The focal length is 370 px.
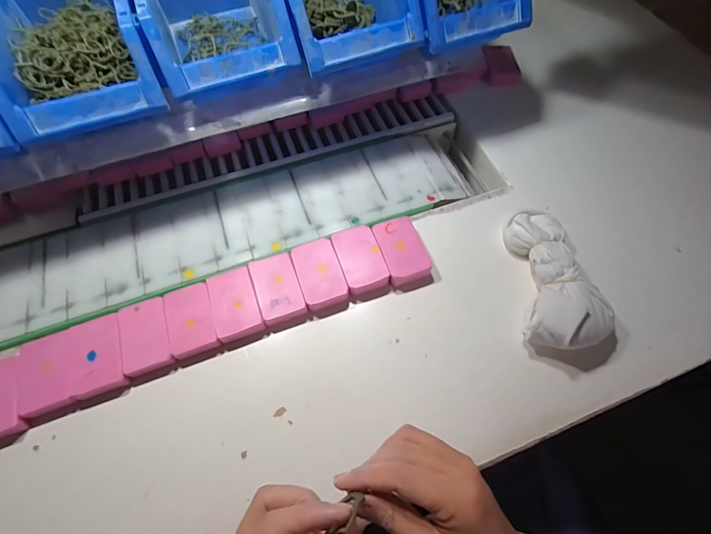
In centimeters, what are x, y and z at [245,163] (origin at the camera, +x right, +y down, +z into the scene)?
(-14.3, -13.5, 48.0)

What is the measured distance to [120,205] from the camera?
17.71 inches

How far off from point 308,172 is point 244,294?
0.179 m

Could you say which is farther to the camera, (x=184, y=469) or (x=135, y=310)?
(x=135, y=310)

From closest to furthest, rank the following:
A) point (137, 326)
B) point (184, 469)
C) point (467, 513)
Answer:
point (467, 513) < point (184, 469) < point (137, 326)

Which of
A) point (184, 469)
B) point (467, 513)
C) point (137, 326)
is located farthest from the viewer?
point (137, 326)

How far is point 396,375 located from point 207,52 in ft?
1.267

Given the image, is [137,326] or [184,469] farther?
[137,326]

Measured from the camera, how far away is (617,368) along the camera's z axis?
0.353m

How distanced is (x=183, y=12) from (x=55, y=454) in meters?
0.473

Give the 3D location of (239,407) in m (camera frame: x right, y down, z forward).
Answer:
(-0.108, 0.131, 0.344)

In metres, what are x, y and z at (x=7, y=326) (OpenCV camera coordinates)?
(-0.346, 0.059, 0.372)

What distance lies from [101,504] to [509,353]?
38.4cm

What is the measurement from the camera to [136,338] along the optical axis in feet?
1.170

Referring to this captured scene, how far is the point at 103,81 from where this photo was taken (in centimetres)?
33.4

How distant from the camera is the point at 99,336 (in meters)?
0.356

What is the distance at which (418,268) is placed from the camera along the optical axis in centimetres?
38.4

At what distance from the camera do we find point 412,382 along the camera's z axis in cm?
35.3

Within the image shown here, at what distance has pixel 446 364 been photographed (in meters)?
0.358

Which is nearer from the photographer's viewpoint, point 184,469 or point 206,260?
point 184,469

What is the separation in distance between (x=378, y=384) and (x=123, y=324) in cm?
25.5

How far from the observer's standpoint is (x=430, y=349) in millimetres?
365

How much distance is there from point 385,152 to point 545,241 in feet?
0.728
